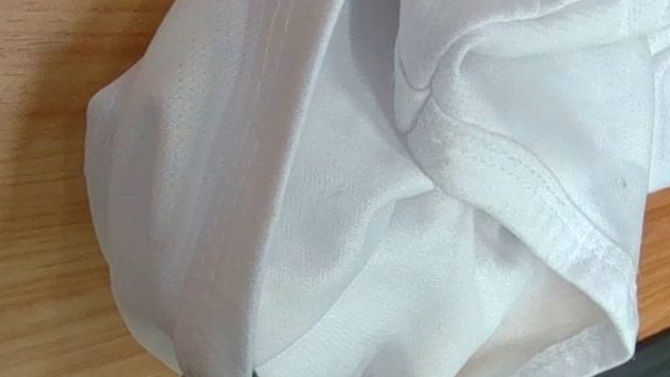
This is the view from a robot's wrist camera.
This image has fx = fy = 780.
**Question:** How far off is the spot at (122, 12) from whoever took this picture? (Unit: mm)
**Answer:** 142 millimetres

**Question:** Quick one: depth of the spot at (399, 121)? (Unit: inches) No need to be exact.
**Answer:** 6 inches

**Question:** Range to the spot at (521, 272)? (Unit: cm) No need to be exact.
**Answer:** 19 centimetres

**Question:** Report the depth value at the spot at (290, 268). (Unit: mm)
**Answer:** 144 millimetres

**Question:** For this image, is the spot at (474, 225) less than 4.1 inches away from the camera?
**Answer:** No

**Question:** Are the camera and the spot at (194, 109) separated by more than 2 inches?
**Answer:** Yes

